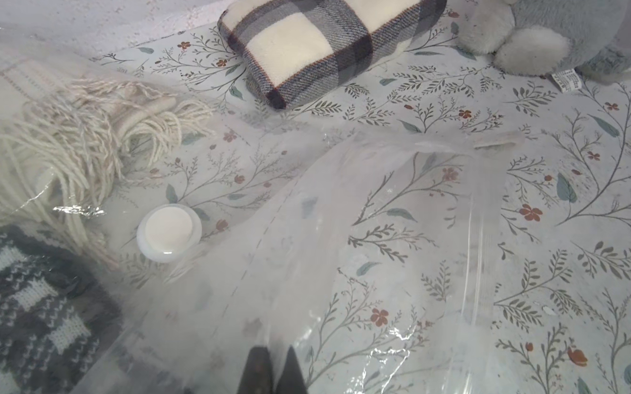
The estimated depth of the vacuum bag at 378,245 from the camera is 28.9 cm.
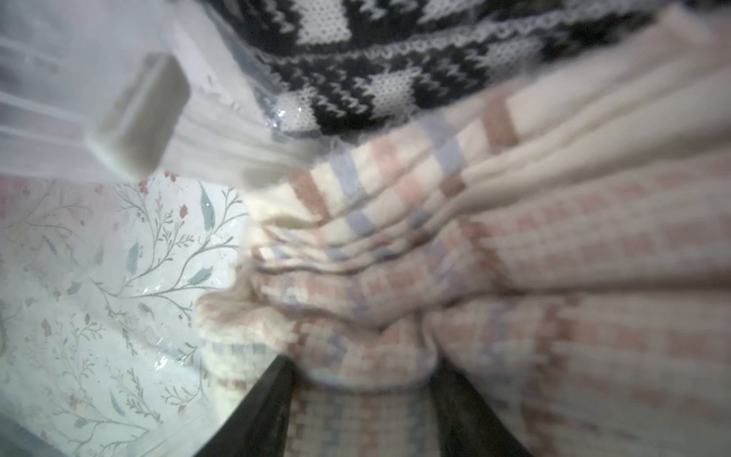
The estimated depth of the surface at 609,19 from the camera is 7.3 cm.
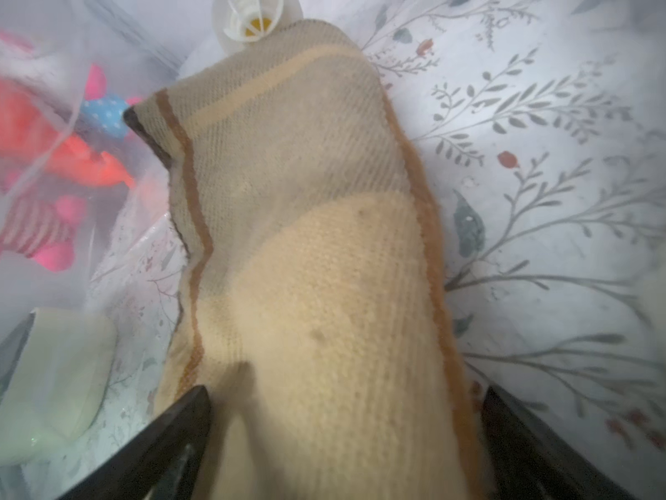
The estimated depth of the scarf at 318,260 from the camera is 8.5 cm.
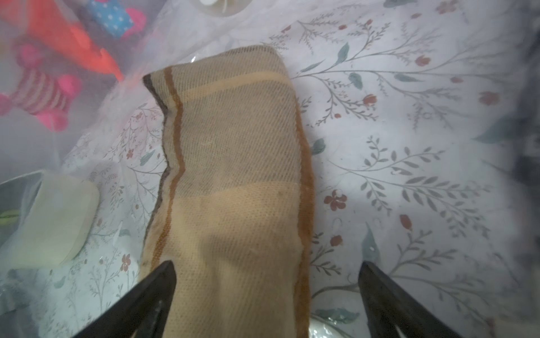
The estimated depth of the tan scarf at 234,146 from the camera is 14.8 cm.
